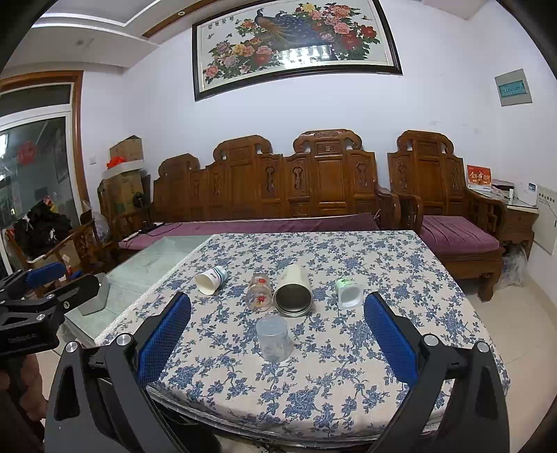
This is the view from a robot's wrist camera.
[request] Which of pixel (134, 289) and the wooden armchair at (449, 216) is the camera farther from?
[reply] the wooden armchair at (449, 216)
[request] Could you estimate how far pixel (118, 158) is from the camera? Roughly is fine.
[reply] 1.7 m
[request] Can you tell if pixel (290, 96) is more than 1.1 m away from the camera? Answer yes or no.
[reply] yes
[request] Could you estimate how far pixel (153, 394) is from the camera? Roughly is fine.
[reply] 0.3 m
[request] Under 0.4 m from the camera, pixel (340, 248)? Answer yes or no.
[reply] no
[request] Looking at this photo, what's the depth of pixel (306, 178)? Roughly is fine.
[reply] 1.6 m
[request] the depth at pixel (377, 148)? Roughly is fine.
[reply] 1.4 m
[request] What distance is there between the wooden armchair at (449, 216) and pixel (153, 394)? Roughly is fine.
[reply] 1.9 m
